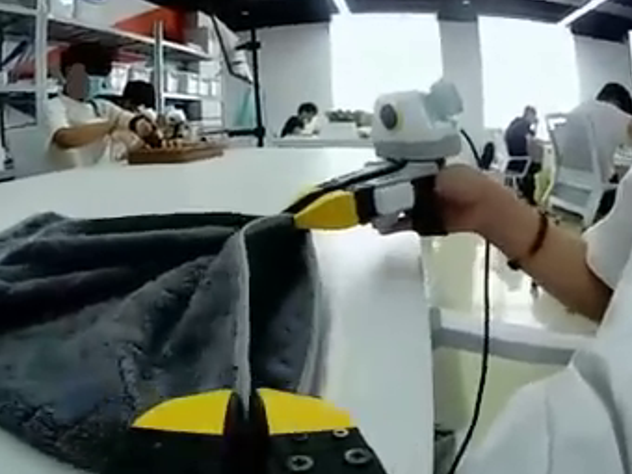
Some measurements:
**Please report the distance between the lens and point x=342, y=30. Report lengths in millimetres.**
5443 millimetres

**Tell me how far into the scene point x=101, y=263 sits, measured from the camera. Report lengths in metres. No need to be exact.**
0.24 metres

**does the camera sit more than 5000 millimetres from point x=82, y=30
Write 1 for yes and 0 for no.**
0

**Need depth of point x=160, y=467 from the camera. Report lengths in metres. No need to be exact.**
0.07 metres

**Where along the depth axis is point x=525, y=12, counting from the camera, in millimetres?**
4560 millimetres

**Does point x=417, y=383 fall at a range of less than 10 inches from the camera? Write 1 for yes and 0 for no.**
1

